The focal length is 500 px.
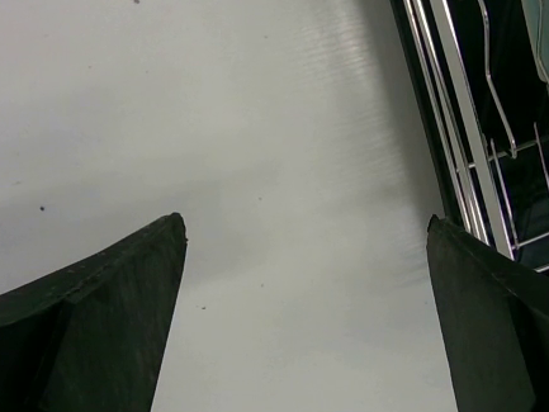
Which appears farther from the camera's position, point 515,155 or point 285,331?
point 285,331

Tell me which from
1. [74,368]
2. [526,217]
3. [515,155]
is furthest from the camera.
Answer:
[526,217]

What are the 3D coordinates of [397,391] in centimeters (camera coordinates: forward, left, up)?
(39.0, -9.7, -14.4)

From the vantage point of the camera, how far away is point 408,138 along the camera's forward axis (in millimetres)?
339

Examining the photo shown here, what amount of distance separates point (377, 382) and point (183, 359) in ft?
0.483

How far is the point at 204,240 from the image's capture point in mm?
353

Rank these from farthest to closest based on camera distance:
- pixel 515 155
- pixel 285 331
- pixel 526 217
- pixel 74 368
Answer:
1. pixel 285 331
2. pixel 526 217
3. pixel 515 155
4. pixel 74 368

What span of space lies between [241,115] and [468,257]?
0.804 ft

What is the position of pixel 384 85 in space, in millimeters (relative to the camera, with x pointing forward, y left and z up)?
(329, -75, 82)

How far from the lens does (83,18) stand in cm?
31.3

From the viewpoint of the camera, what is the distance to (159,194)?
343 mm

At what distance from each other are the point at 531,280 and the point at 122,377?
0.283 feet

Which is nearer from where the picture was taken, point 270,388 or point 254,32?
point 254,32

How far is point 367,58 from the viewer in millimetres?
324

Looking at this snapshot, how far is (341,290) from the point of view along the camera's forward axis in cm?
36.7

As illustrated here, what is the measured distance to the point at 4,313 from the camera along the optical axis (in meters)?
0.084

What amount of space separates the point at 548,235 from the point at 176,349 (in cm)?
27.1

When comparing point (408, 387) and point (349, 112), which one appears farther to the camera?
point (408, 387)

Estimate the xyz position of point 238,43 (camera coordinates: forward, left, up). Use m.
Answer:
(0.319, 0.023, 0.105)

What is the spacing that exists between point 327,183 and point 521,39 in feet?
0.504

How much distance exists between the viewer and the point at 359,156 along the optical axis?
34.1cm

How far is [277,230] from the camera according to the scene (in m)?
0.353

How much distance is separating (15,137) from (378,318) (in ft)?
0.910
